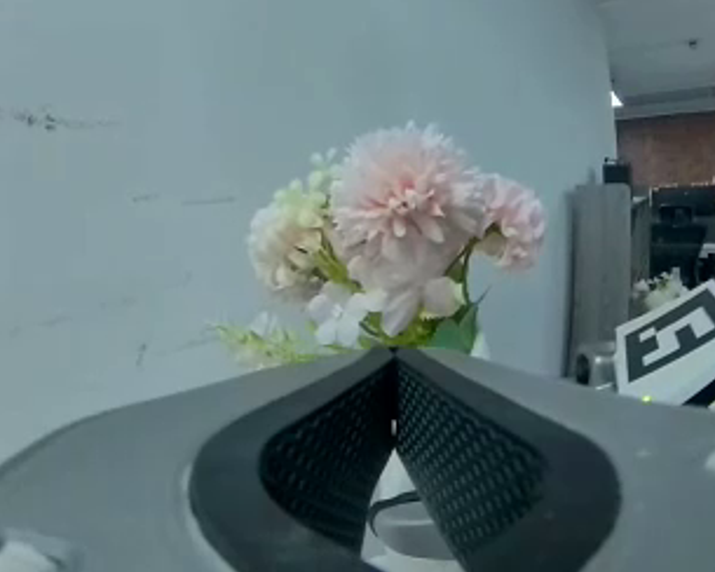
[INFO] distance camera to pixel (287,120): 0.26 m
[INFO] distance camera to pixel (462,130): 0.43 m
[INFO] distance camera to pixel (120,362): 0.22 m
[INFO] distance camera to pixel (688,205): 2.01 m
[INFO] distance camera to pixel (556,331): 0.77 m
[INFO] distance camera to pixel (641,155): 2.88 m
